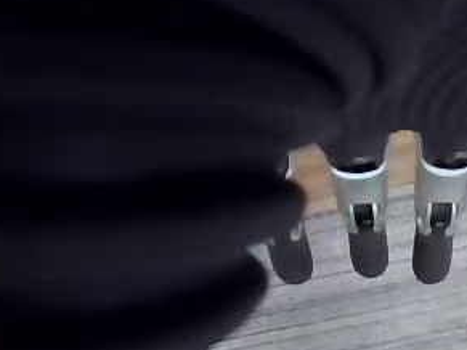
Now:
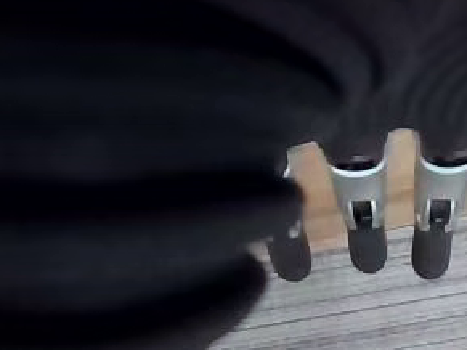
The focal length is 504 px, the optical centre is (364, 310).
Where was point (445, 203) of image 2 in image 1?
on the gripper
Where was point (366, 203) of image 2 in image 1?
on the gripper
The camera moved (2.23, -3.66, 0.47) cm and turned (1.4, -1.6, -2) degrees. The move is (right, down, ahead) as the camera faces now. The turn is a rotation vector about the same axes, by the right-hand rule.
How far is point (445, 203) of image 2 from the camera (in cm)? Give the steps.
In image 1: it moves with the camera, so can't triangulate
Depth ≈ 16.8 cm
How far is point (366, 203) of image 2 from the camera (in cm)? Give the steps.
In image 1: it moves with the camera, so can't triangulate
Depth ≈ 16.7 cm
